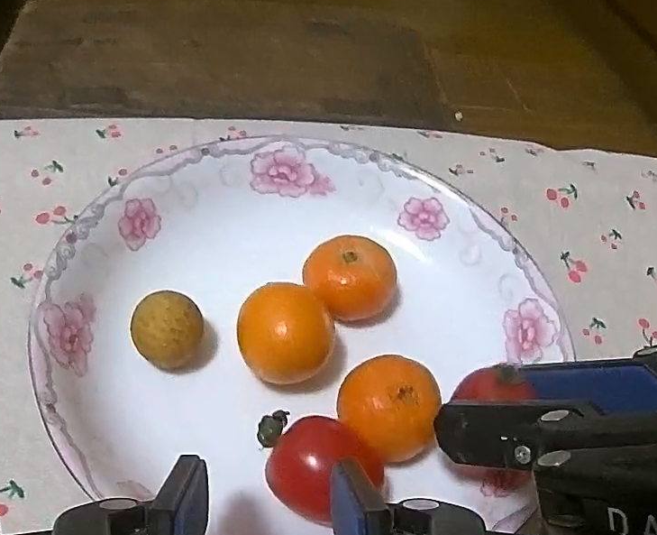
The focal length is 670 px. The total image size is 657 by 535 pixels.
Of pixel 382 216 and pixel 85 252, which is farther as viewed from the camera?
pixel 382 216

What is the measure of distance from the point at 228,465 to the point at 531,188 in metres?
0.210

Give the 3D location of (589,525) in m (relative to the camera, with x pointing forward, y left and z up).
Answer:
(0.117, -0.051, -0.049)

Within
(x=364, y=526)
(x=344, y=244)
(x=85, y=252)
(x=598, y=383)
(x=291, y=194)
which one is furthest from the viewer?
(x=291, y=194)

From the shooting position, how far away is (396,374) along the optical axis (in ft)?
0.698

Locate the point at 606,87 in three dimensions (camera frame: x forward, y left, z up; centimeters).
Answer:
(100.1, -45.1, 29.3)

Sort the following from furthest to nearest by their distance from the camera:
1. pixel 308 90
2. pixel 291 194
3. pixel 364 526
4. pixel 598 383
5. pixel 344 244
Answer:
pixel 308 90
pixel 291 194
pixel 344 244
pixel 598 383
pixel 364 526

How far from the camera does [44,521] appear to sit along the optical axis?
0.630ft

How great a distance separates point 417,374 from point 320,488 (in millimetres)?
50

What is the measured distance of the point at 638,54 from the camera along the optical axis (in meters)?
0.965

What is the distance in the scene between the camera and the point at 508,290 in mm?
260

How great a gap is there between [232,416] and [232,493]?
2.9 centimetres

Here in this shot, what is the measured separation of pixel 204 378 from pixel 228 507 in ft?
0.162

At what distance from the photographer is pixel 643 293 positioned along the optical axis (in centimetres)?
31.0

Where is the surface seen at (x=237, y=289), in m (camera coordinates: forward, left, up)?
(0.260, 0.035, -0.008)

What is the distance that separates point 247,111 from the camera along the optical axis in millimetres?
366

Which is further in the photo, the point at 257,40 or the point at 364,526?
the point at 257,40

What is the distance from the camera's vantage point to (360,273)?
24.9cm

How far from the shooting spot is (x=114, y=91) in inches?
14.24

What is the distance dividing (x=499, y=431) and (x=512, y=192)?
0.599 ft

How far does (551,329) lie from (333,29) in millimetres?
285

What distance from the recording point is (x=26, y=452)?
20.7cm

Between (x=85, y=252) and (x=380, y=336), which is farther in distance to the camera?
(x=380, y=336)
